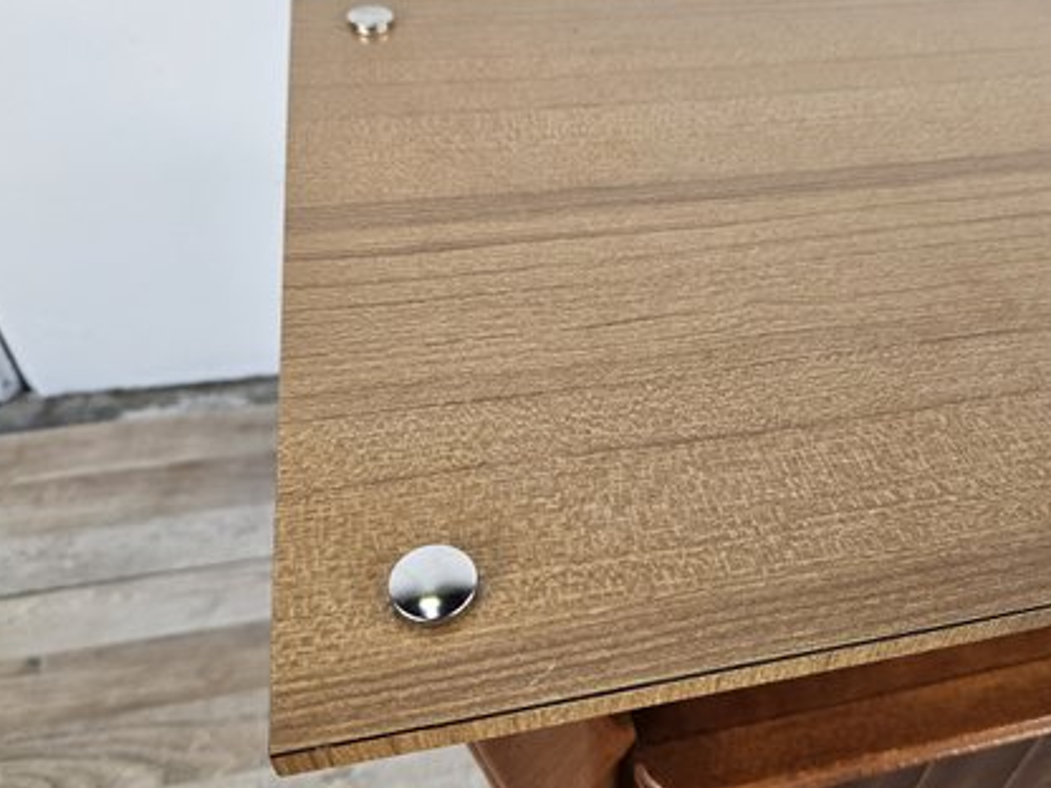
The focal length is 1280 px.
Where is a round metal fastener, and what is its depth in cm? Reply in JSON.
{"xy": [433, 584], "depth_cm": 41.2}
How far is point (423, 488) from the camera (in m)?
0.445
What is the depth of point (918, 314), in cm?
52.8
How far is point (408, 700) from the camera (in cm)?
39.2
